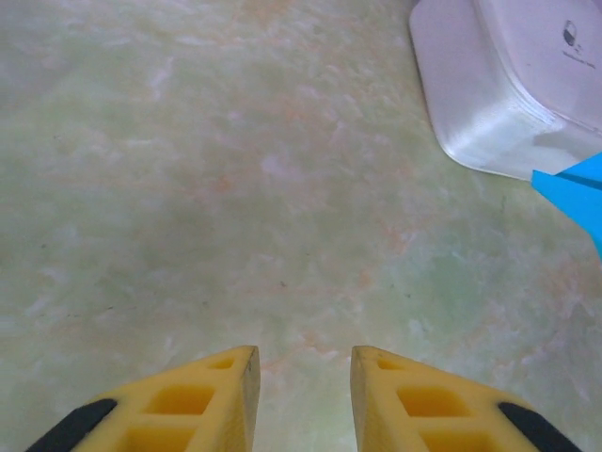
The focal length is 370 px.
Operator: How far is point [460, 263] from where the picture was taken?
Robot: I'd say 13.0 inches.
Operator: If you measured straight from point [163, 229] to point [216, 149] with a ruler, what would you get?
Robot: 2.8 inches
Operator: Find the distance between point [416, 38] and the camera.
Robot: 16.3 inches, roughly.
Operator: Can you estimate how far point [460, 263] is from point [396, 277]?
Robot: Looks like 3.1 inches.
